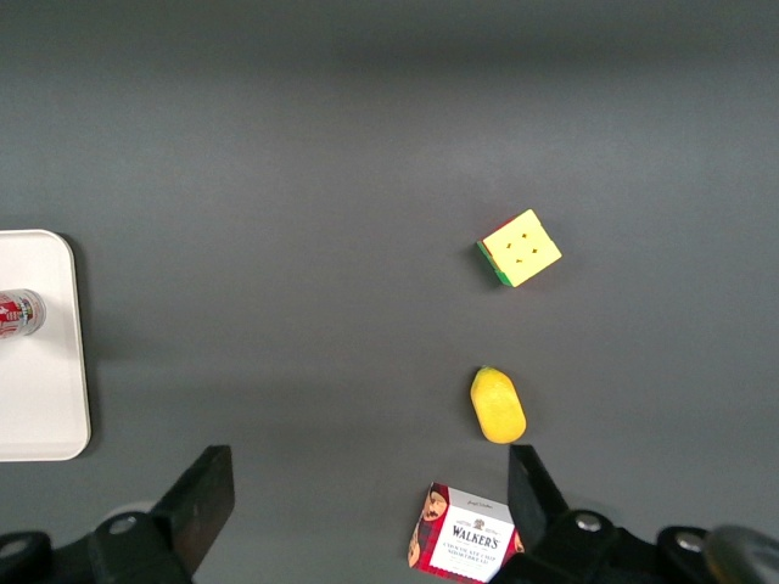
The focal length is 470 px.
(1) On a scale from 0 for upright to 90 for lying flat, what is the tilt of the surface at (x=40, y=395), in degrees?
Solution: 89
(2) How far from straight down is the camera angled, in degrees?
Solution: 5
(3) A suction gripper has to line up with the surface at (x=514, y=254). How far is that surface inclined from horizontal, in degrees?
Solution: 2
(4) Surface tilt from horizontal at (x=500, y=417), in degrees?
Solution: 8
